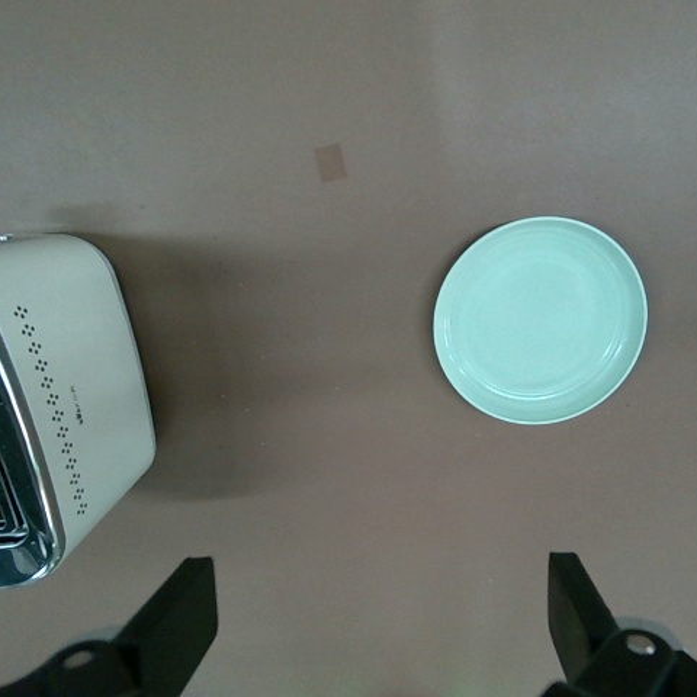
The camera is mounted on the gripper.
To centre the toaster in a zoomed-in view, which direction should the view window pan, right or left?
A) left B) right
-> A
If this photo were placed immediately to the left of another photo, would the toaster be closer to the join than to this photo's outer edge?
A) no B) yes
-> A
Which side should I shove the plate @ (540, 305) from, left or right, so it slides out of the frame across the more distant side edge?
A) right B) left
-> A
